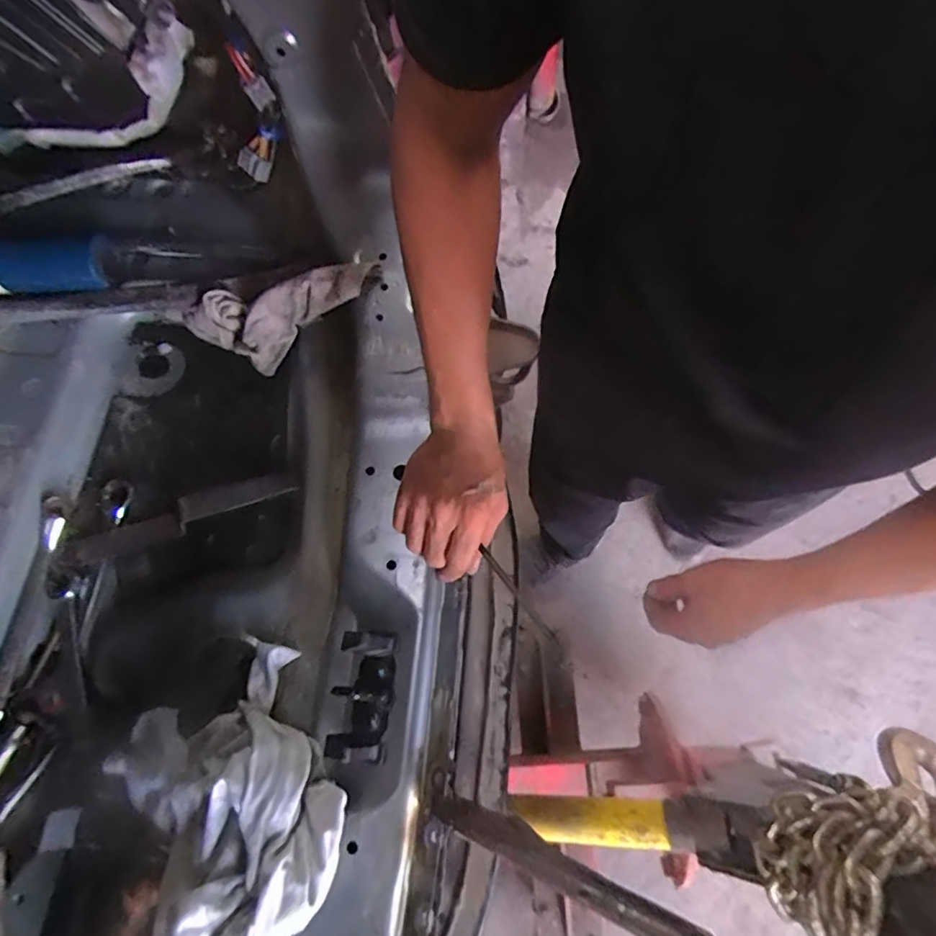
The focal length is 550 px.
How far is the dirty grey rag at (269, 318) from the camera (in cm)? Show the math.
Endpoints: (256, 372), (374, 262)
Actual size: about 17.8 cm
Apparent size = sqrt((374 - 256)^2 + (372 - 262)^2) = 161 px
Depth = focal length * actual size / apparent size = 550 * 17.8 / 161 = 60.8 cm
